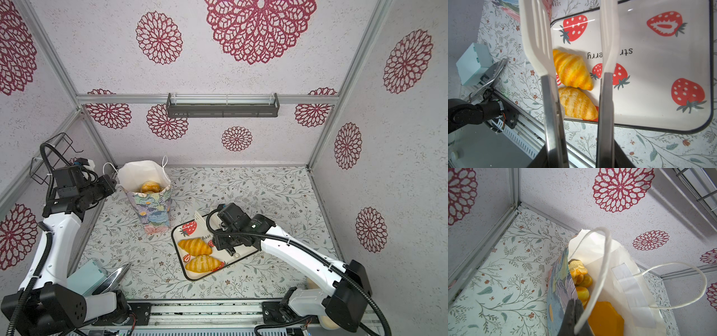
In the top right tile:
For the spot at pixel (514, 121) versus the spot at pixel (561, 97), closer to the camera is the spot at pixel (561, 97).
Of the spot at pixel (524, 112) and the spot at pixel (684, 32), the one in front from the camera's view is the spot at pixel (684, 32).
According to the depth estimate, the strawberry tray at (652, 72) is 204 mm from the camera.
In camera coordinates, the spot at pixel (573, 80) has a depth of 224 mm.
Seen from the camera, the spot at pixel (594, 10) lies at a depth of 229 mm.
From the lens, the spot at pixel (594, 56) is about 246 mm away.
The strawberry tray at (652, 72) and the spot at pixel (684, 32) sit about 90 mm from each other.
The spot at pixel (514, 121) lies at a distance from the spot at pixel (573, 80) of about 292 mm.
